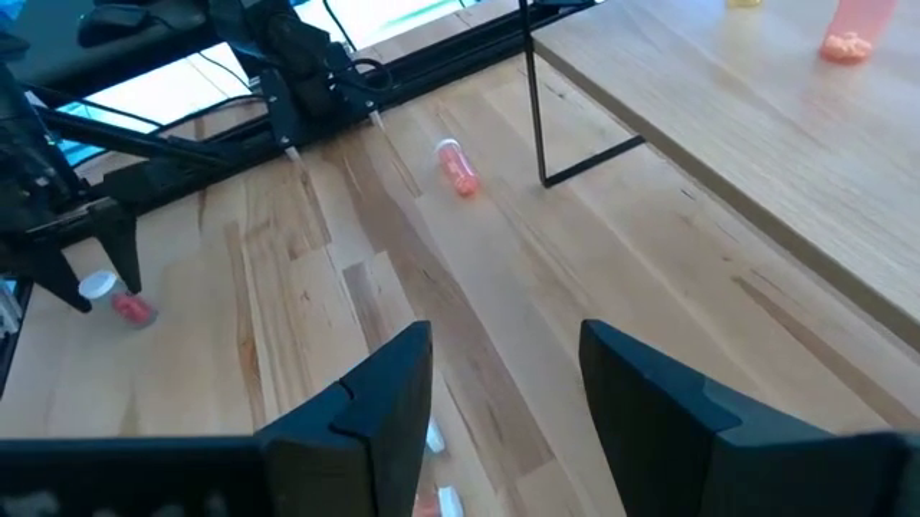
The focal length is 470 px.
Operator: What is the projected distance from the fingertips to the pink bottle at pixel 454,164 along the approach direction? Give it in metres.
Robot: ~0.369 metres
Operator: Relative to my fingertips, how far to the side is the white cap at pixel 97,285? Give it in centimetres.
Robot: Left 32.8 centimetres
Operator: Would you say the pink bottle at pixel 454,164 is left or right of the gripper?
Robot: Left
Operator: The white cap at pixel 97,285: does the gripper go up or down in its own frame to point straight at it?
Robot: Down
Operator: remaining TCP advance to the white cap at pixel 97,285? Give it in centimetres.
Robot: ~26.2 centimetres
